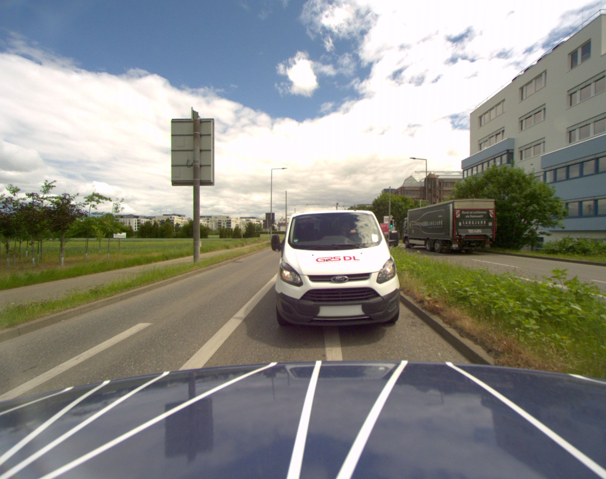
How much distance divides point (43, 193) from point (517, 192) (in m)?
33.6

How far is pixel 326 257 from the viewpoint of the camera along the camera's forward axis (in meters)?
3.88

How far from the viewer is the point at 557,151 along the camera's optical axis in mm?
23584

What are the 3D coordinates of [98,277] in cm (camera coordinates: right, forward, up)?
(-1071, 1419, -196)

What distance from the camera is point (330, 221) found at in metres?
4.67

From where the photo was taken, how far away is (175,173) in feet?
44.1

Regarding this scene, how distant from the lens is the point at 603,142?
19.4 metres

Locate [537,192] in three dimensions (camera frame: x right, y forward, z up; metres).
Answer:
(14.01, 14.15, 2.79)

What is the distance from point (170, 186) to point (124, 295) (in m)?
8.09

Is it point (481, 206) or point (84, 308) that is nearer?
point (84, 308)

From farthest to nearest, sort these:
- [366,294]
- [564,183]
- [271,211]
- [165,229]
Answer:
[165,229]
[271,211]
[564,183]
[366,294]

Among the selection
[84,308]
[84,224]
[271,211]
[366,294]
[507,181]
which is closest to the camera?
[366,294]

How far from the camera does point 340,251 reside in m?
3.90

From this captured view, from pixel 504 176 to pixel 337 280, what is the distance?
19.8 metres

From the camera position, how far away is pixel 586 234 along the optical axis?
21.7 m

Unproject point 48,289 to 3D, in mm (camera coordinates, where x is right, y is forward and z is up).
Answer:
(-10344, 11146, -2019)

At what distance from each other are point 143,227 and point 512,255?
271ft

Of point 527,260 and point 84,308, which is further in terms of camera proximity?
point 527,260

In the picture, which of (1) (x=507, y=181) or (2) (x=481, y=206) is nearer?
(2) (x=481, y=206)

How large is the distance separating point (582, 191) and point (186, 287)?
32.3m

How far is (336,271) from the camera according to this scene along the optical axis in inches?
138

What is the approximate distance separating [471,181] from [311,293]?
18.9 metres

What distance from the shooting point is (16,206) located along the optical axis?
2118 cm
